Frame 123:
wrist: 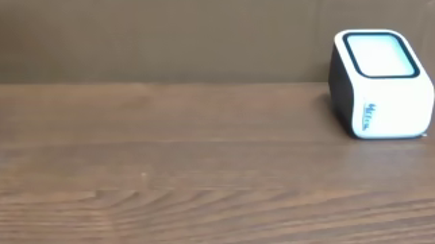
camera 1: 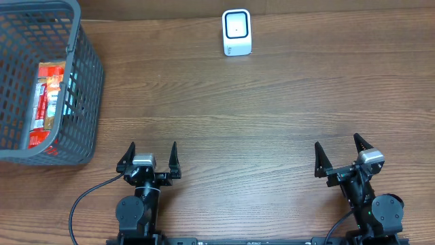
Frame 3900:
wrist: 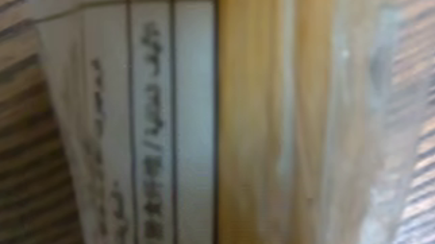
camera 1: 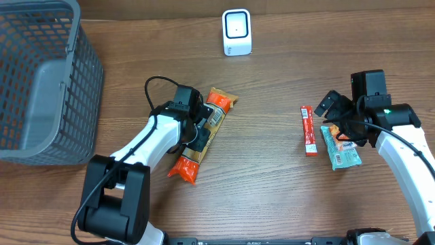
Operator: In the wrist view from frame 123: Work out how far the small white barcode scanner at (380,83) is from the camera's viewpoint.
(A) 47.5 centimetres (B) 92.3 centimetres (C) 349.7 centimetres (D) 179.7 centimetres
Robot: (A)
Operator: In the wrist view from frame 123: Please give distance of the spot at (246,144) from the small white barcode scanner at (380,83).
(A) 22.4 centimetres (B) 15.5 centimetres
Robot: (B)
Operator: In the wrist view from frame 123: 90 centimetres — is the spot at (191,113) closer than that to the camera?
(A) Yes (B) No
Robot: (A)
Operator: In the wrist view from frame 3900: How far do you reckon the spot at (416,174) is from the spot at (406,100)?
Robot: 1.9 centimetres
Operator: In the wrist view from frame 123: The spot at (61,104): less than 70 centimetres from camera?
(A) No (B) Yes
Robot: (B)
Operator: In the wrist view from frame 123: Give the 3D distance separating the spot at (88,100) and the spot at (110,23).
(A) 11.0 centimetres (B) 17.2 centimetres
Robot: (A)
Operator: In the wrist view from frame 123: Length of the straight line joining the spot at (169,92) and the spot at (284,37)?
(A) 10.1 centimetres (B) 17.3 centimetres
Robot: (B)
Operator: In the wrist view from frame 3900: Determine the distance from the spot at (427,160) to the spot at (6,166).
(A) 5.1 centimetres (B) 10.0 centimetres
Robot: (B)
